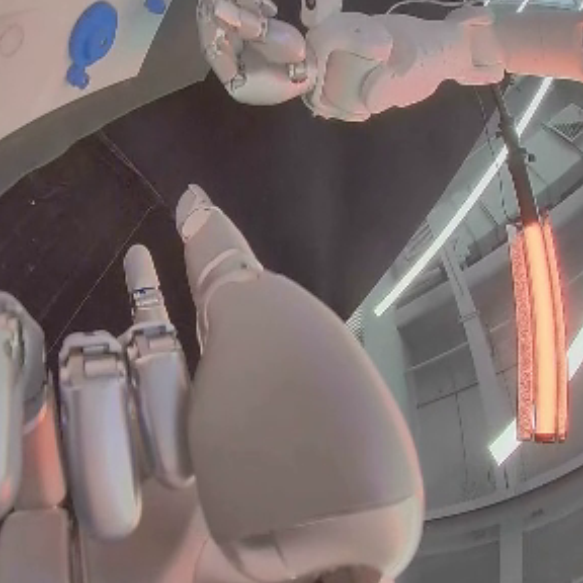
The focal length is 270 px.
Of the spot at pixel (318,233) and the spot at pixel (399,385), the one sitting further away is the spot at pixel (399,385).
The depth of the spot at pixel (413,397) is 2.58 m.
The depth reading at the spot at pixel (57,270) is 0.58 m.
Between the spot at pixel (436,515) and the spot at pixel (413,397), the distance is 0.97 m.
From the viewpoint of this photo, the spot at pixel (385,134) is 1.06 m away.
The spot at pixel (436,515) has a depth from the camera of 1.76 m.
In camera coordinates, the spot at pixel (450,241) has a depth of 2.60 m.
